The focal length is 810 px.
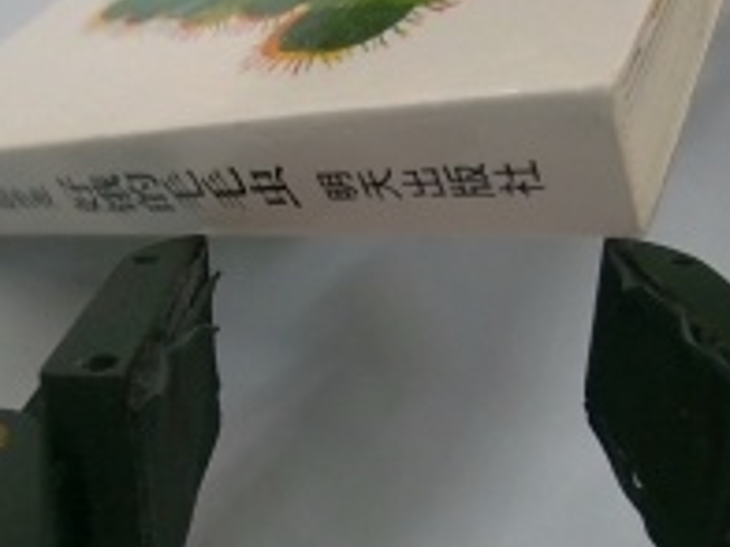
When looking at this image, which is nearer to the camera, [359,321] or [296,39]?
[296,39]

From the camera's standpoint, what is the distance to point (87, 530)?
0.259 ft

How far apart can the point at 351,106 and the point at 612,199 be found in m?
0.03

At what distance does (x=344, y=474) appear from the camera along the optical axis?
0.14 m

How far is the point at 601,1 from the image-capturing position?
8.2 centimetres

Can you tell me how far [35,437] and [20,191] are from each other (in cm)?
4.8

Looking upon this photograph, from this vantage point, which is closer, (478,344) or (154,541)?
(154,541)

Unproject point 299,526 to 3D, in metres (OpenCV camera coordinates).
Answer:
(-0.011, 0.043, 0.136)

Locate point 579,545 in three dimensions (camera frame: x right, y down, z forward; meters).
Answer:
(0.040, 0.051, 0.149)

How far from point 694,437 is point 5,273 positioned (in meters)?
0.12

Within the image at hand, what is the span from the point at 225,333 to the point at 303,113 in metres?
0.08

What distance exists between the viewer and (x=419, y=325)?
0.540 ft

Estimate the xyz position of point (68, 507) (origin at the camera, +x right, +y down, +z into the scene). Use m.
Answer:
(-0.029, 0.023, 0.076)

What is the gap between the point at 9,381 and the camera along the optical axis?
0.443 ft

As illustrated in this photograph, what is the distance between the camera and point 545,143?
0.244ft

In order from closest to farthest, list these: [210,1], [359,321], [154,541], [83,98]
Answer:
[154,541] < [83,98] < [210,1] < [359,321]

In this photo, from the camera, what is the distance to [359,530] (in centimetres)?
13.8

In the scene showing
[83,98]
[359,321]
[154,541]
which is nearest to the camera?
[154,541]

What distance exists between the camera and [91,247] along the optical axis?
0.15 m

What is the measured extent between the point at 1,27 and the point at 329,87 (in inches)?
4.80

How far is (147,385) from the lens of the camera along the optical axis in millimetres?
80

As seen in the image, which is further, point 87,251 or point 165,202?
point 87,251
